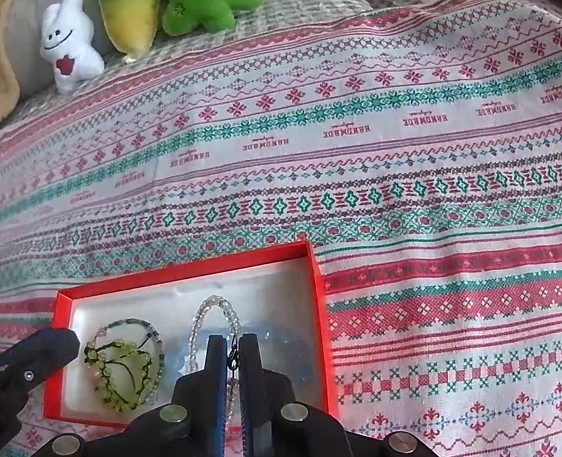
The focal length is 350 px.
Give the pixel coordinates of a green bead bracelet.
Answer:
(121, 371)

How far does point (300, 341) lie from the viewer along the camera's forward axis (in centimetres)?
16.6

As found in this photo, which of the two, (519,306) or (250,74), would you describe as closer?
(519,306)

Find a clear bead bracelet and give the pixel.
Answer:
(212,310)

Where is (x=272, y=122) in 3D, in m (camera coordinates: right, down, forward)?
(-0.006, -0.096, 0.307)

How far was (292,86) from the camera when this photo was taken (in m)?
0.314

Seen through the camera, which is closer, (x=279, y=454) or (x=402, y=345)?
(x=279, y=454)

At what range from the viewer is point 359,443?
2.78 inches

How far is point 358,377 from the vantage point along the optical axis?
18.6cm

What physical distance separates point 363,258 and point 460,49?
241 millimetres

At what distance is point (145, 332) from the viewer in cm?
19.6

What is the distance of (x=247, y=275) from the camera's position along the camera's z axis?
0.193m

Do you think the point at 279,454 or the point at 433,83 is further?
the point at 433,83

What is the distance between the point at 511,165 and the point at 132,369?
312mm

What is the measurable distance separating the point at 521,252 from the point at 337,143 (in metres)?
0.169

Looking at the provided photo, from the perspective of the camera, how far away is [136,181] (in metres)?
0.317

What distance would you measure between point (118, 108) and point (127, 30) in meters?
0.210

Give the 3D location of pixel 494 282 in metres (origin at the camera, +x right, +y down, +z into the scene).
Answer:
(0.136, 0.030, 0.189)

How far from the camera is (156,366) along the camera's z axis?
0.594 feet

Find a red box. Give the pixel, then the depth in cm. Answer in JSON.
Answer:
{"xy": [318, 306], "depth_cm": 16.0}
